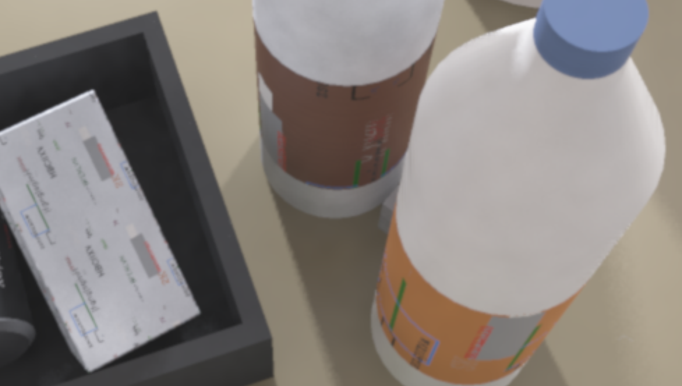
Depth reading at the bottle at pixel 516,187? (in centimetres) 35.8
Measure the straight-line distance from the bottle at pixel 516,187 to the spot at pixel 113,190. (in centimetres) 22.5
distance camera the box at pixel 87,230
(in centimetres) 50.4
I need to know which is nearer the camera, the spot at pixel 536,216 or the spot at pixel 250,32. spot at pixel 536,216
